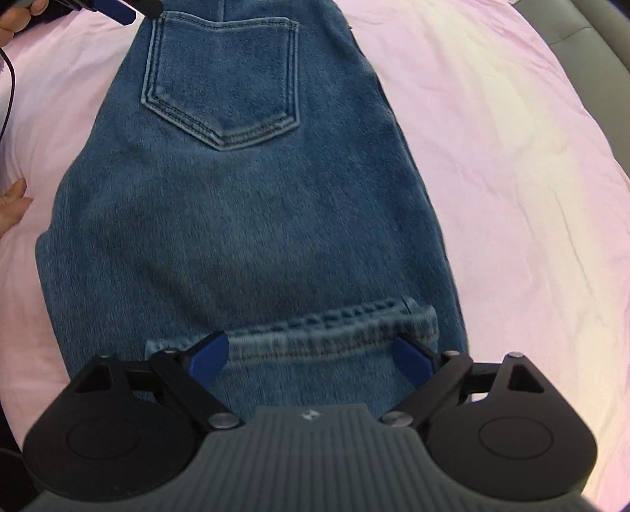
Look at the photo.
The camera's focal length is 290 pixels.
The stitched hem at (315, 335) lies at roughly 137 mm from the camera.
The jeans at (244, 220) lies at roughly 144 mm from the camera.
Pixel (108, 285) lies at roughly 122 mm from the camera.
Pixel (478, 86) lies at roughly 286 mm from the camera.
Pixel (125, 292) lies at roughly 124 mm from the camera.
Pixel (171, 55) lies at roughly 159 mm from the camera.
